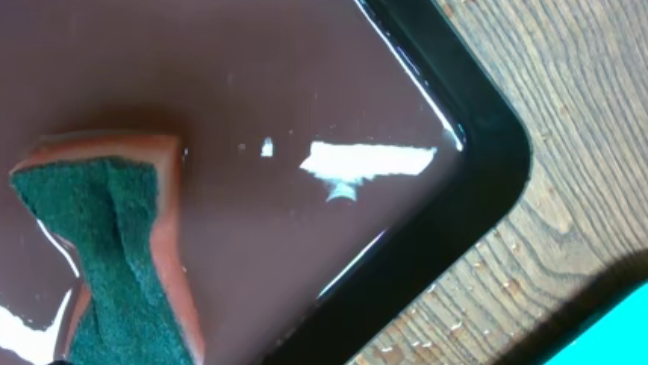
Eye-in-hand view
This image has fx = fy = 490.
the point at <3, 180> distance to camera (mm) ... 175
distance from camera to the point at <199, 311> (mm) ... 205
the point at <403, 85> depth (from camera) (mm) ... 199
lens-to-point at <401, 327> distance (mm) ... 236
the point at <124, 85> distance to camera (mm) ... 176
the point at <62, 265> observed depth (mm) ... 187
estimated 3D distance, the point at <199, 311> to the point at <124, 85> (mm) ... 95
